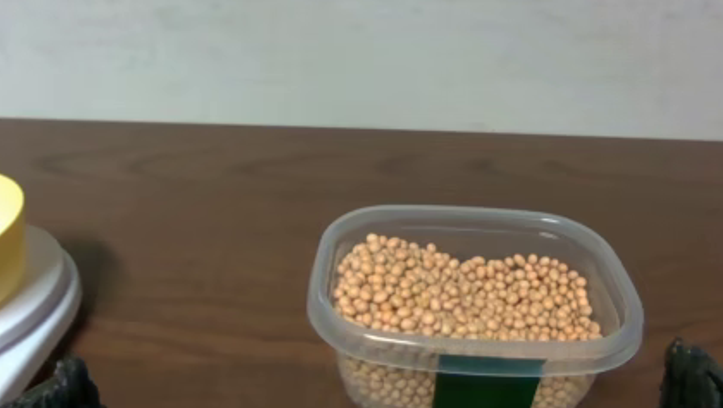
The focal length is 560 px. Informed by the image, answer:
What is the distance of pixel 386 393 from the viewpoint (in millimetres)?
276

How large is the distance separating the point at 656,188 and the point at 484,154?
0.166 meters

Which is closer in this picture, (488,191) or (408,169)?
(488,191)

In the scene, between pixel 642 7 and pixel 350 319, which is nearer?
pixel 350 319

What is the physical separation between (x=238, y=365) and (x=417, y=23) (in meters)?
0.388

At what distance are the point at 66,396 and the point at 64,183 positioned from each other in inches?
19.16

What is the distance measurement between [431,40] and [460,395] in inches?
15.89

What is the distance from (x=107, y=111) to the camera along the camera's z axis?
0.625 m

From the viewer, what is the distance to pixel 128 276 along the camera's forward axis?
0.398m

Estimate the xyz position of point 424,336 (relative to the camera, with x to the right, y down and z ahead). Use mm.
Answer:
(28, 59, 247)

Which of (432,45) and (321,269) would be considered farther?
(432,45)

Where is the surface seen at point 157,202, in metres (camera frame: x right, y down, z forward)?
(-0.177, -0.001, 0.486)

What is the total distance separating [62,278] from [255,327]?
0.122 m

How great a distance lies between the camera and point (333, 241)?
309 mm

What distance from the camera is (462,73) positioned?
59.0cm

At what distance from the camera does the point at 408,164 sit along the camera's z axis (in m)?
0.557

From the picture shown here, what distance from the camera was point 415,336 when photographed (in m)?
0.246

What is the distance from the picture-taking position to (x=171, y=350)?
1.107 feet

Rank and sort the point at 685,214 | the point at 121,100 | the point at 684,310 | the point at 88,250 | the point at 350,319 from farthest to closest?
1. the point at 121,100
2. the point at 685,214
3. the point at 88,250
4. the point at 684,310
5. the point at 350,319

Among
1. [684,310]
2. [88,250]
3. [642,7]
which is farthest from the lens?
[642,7]

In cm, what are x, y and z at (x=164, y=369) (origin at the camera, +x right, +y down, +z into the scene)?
(-11.5, 9.6, 32.4)

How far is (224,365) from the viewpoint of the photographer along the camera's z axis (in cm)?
32.7

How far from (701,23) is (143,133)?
0.591 meters
